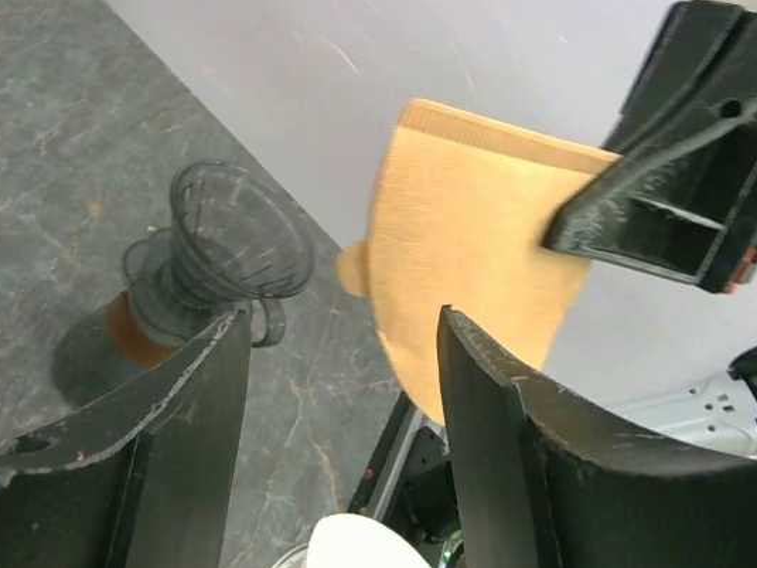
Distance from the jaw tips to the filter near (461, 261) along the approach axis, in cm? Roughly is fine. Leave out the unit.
4
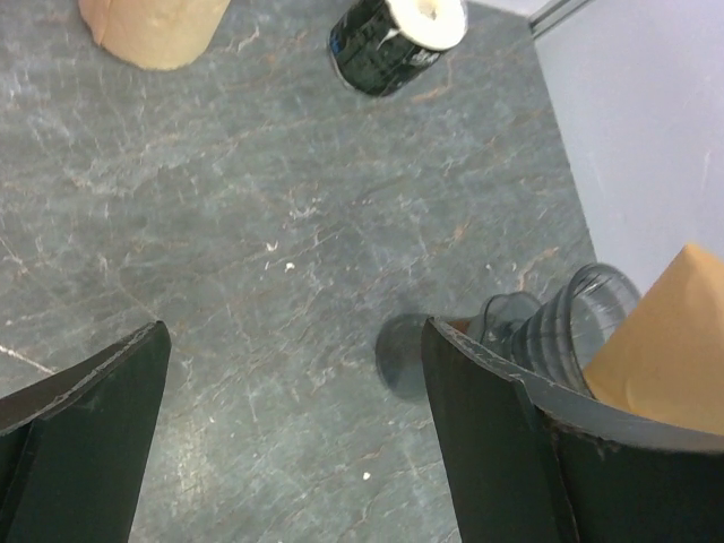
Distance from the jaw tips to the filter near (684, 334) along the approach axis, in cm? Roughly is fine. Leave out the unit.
6
